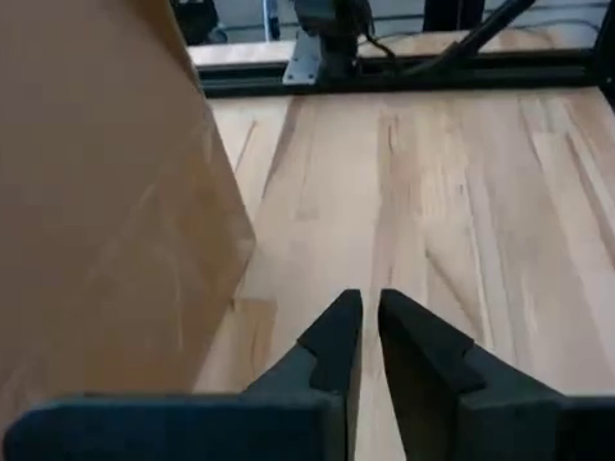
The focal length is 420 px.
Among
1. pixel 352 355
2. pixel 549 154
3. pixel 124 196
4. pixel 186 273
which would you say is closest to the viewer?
pixel 352 355

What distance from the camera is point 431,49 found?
0.658m

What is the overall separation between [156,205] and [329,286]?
0.181 meters

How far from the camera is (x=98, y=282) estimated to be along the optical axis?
22.6cm

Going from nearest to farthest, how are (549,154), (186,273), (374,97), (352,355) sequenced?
(352,355), (186,273), (549,154), (374,97)

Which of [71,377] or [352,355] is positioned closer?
[352,355]

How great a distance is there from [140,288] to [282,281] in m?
0.162

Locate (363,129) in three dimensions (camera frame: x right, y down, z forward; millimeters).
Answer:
(74, -133, 548)

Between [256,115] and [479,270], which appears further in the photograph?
[256,115]

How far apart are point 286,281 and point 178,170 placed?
0.515ft

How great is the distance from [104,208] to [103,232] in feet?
0.042

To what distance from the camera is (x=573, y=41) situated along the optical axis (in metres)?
0.616

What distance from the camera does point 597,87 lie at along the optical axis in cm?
54.4

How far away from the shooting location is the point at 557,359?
0.312 metres

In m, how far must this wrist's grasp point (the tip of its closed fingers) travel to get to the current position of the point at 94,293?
0.173

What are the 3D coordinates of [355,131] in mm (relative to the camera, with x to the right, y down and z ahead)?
(64, -131, 548)

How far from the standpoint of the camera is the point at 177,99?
28.1 cm

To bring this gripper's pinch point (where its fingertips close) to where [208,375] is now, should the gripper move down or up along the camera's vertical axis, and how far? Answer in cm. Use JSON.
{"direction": "down", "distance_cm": 10.0}

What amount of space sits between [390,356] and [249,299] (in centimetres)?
31.2

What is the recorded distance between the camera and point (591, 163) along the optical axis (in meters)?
0.450

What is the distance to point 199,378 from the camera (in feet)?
1.135

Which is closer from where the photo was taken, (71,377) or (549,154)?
(71,377)

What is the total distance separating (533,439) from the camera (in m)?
0.038

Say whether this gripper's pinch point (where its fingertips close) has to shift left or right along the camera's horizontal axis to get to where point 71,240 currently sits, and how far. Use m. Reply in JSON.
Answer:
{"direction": "left", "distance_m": 0.131}

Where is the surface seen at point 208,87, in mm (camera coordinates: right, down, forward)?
(-151, -218, 644)

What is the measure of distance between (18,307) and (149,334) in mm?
97

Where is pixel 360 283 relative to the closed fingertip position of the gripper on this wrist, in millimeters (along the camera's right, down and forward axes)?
(33, 30, 278)
